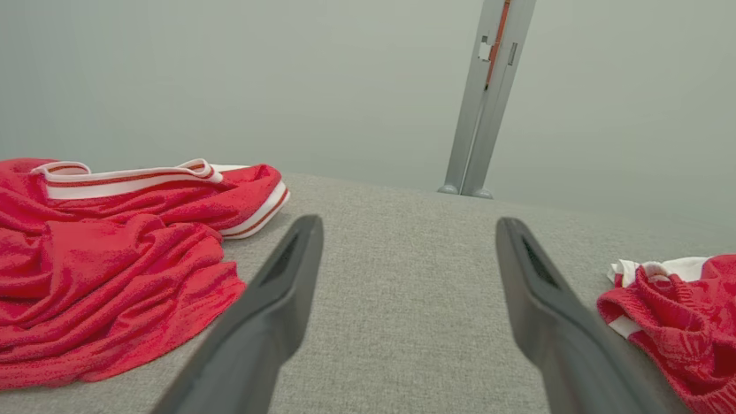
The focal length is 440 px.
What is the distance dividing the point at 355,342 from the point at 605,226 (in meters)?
0.323

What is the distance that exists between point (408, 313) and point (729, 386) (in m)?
0.178

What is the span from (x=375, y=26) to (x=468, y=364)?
0.558 metres

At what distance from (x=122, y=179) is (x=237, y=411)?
0.277 m

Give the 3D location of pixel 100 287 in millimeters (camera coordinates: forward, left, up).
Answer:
(248, 149, -45)

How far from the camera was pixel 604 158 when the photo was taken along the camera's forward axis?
2.436 ft

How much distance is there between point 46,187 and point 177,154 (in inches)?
20.48

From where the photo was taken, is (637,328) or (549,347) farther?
(637,328)

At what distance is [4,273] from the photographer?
0.240m

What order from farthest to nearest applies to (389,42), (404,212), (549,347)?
1. (389,42)
2. (404,212)
3. (549,347)

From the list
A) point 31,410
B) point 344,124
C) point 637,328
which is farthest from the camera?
point 344,124

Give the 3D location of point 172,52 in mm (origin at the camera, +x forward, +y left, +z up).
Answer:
(704, 310, 247)

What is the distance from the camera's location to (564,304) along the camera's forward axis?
0.075m

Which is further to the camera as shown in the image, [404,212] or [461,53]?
[461,53]

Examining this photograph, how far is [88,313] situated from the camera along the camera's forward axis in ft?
0.777

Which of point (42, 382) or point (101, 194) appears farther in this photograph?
point (101, 194)

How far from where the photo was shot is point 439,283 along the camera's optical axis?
0.315 meters

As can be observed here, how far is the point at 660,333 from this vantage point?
23.8cm

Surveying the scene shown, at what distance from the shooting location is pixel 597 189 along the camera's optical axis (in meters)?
0.771

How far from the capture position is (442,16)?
2.145 ft

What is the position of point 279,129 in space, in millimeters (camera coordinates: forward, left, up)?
(754, 151, 133)

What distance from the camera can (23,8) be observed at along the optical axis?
26.86 inches

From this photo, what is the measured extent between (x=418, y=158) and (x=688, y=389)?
57.8 cm
